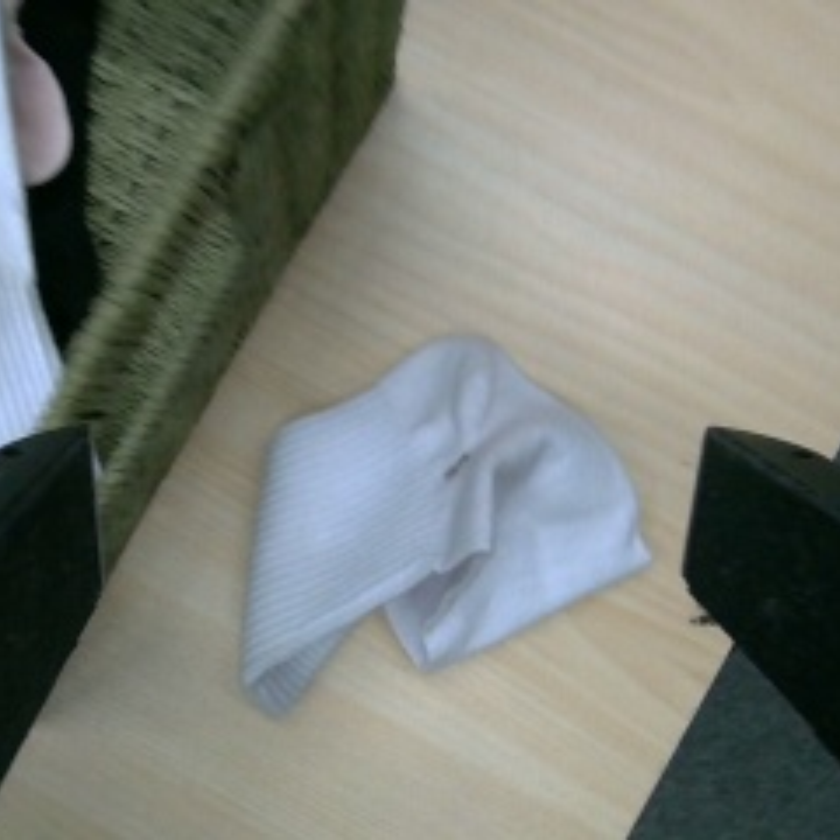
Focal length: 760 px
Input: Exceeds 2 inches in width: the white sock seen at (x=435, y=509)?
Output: Yes
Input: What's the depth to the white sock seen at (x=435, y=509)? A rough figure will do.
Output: 0.22 meters
